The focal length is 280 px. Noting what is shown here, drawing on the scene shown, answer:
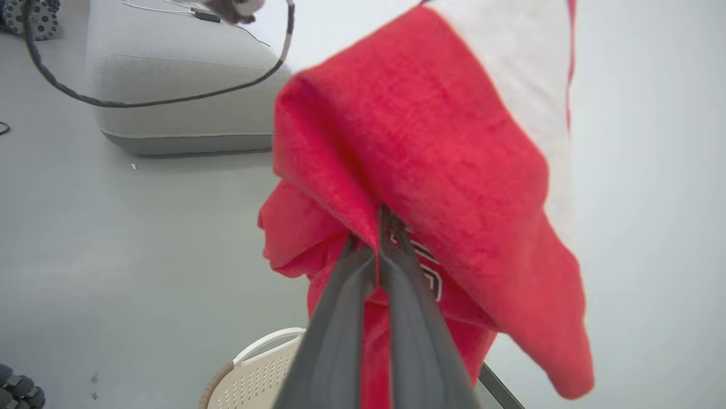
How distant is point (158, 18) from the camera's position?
884 mm

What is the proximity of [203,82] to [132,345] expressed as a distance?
69.3 centimetres

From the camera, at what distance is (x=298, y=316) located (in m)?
0.665

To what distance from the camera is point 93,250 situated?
0.591 meters

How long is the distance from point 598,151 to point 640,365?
32.6cm

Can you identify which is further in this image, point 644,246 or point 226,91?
point 226,91

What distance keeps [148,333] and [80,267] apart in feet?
0.674

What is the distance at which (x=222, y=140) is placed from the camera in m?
0.937

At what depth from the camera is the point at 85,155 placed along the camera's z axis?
2.601ft

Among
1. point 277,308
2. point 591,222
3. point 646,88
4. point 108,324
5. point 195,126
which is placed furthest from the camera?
point 195,126

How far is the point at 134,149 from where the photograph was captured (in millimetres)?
801

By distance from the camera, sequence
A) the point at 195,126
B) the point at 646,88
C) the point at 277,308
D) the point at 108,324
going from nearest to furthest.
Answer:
the point at 646,88 < the point at 108,324 < the point at 277,308 < the point at 195,126

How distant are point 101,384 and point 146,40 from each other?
81.5 centimetres

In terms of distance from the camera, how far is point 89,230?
0.622m

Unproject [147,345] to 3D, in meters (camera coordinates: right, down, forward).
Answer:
(-0.403, 0.262, 0.511)

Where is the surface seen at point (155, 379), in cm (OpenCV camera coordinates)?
(-36.4, 30.7, 47.8)

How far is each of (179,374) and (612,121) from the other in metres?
0.824

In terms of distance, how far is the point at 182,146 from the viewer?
876mm

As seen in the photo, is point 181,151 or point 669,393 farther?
point 181,151

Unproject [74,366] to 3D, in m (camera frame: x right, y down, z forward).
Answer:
(-0.476, 0.266, 0.436)

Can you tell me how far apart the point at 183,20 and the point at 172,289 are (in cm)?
91.8

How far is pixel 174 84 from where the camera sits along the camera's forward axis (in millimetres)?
767

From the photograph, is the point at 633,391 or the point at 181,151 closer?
the point at 633,391
